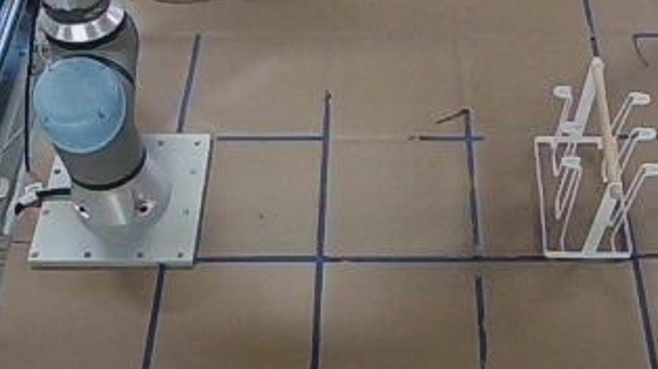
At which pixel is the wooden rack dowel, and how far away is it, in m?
(615, 191), 1.029 m
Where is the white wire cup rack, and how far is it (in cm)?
(585, 193), 122.5 cm
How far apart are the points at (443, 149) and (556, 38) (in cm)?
33.4
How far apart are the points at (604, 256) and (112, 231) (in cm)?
75.4
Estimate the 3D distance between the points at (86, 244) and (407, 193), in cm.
50.2
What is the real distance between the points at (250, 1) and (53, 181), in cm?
51.4
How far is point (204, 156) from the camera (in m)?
1.263
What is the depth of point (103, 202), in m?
1.157
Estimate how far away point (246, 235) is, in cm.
120.1
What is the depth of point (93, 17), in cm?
105.5
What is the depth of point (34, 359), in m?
1.099
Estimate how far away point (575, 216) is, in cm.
121.4
